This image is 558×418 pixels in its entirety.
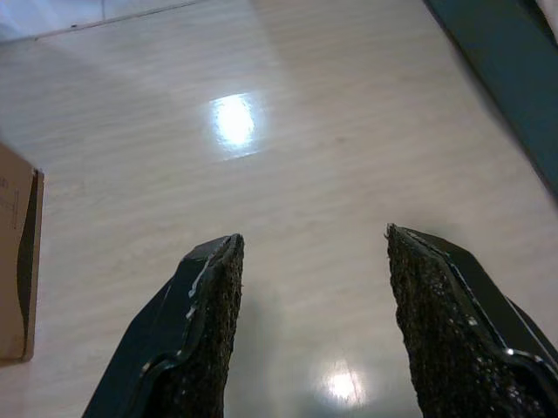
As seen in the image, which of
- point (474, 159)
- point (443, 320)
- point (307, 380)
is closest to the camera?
point (443, 320)

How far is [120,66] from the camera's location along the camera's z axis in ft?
3.112

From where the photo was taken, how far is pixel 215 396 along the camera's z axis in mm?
77

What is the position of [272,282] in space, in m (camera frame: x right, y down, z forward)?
(-0.017, 0.137, 0.662)

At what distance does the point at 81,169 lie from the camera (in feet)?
2.742

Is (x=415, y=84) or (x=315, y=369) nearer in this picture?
(x=315, y=369)

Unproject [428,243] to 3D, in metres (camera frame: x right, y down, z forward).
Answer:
(0.035, 0.008, 0.086)

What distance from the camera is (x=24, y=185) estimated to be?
77.5cm

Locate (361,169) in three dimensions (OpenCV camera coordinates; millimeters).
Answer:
(175, -86, 782)

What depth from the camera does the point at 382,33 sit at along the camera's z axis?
0.903 metres

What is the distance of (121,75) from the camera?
93.6 centimetres

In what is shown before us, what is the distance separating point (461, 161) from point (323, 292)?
17.06 inches

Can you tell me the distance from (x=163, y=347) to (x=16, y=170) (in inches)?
35.20

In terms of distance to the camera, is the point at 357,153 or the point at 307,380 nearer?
the point at 307,380

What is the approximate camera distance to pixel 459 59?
859mm

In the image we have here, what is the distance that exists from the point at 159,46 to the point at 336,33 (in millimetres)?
473

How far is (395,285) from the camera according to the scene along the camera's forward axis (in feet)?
0.346

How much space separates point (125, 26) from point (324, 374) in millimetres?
1040

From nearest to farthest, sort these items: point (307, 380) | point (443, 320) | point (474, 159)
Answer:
point (443, 320) < point (307, 380) < point (474, 159)

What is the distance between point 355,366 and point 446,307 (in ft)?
1.893

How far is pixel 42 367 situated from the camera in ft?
2.174

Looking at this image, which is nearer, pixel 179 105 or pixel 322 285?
pixel 322 285

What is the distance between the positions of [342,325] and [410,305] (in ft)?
1.825
